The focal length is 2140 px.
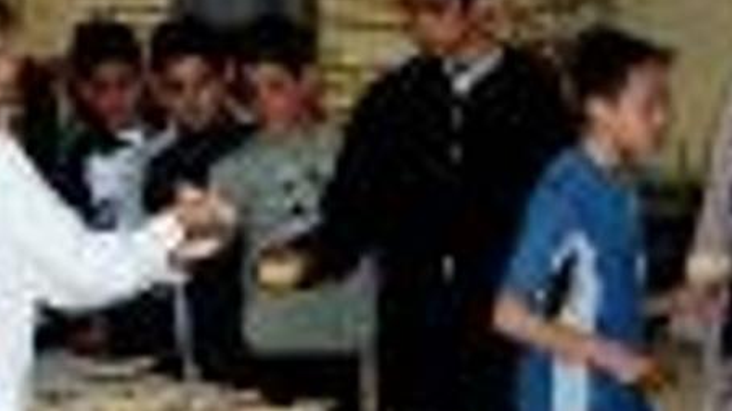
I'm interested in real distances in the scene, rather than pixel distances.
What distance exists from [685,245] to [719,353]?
5.31m

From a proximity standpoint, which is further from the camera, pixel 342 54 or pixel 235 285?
pixel 342 54

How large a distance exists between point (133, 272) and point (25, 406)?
1.20 ft

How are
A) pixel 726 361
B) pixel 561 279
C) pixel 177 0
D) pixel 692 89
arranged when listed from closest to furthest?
pixel 561 279 → pixel 726 361 → pixel 177 0 → pixel 692 89

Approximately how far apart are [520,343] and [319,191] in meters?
0.95

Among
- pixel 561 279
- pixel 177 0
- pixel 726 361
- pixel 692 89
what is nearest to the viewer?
pixel 561 279

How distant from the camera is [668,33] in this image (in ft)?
37.0

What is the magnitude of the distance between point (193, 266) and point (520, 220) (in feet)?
3.06

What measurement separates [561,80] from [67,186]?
1.63 meters

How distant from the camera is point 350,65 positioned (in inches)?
379

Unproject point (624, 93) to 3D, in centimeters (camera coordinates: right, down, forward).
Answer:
(49, -21, 407)

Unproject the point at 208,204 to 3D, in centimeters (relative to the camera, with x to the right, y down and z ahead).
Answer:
(-27, 0, 374)

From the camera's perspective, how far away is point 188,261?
3953 millimetres

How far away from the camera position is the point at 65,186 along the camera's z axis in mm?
5992

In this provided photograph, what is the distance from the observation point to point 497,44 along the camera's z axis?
188 inches

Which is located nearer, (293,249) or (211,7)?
(293,249)

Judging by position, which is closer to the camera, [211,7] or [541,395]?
[541,395]

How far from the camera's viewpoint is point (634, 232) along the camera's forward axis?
4.17 metres

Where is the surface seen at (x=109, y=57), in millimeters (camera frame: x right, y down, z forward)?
(-683, -394, 5750)

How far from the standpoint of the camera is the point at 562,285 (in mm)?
4026

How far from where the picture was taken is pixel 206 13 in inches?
364

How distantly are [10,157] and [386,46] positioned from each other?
6.40 m

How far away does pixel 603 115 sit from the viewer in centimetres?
411
